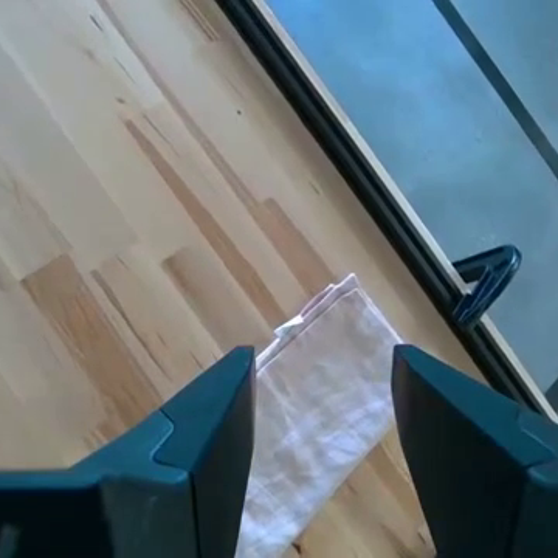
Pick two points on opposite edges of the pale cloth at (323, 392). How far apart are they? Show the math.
Physical size ≈ 18.6 cm
Endpoints: (310, 519), (335, 285)
Apparent size = √((335 - 310)² + (519 - 285)²) = 235 px
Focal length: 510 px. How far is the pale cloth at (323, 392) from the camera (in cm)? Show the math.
Depth = focal length × physical size / apparent size = 510 × 18.6 / 235 = 40.4 cm
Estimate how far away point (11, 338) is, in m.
0.354
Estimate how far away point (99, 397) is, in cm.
36.5
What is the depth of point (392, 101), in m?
1.615
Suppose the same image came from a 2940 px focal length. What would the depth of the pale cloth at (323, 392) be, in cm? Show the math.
Depth = focal length × physical size / apparent size = 2940 × 18.6 / 235 = 232.7 cm
